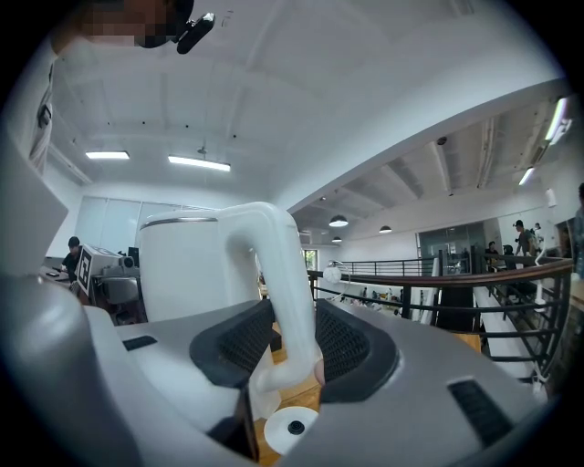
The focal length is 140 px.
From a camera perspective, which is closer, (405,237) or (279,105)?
(279,105)

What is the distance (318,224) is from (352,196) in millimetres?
2532

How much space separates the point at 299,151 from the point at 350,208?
4.272 metres

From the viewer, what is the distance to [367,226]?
661.1 centimetres

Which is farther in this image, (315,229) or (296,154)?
(315,229)

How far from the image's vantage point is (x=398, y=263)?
5240 millimetres

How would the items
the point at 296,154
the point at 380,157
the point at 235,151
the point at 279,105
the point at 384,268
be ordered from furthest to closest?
the point at 384,268
the point at 235,151
the point at 296,154
the point at 279,105
the point at 380,157

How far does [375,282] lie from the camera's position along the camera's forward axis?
1.105 meters

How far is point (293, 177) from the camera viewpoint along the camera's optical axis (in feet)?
8.738

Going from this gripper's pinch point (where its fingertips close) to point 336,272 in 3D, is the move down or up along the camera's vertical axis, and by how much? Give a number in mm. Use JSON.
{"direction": "down", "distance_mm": 221}

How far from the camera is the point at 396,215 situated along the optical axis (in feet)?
17.639

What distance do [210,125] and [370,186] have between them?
485.0 centimetres

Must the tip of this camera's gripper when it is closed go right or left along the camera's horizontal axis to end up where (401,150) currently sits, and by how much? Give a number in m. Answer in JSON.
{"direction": "right", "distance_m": 1.042}

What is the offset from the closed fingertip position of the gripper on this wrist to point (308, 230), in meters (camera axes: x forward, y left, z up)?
(6.442, -0.763, 0.169)

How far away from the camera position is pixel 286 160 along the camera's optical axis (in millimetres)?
2989

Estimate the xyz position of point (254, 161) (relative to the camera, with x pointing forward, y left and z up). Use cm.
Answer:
(335.4, 103.3, 188.3)

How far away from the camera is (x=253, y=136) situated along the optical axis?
2593 mm

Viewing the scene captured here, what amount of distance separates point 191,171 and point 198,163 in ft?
4.211

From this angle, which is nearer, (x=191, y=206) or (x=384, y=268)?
(x=191, y=206)

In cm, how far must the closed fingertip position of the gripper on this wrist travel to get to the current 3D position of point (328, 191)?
204.6

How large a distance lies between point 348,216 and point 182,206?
6.886 meters

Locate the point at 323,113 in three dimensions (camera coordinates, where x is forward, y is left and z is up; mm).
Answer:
(1865, -511, 2007)

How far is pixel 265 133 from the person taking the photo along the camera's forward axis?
2.560 m

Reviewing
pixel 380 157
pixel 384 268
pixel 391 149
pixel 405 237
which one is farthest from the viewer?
pixel 384 268

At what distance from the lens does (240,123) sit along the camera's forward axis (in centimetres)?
225.3

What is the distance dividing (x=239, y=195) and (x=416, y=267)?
729.4cm

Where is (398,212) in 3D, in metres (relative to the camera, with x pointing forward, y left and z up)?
(5.301, -4.735, 0.891)
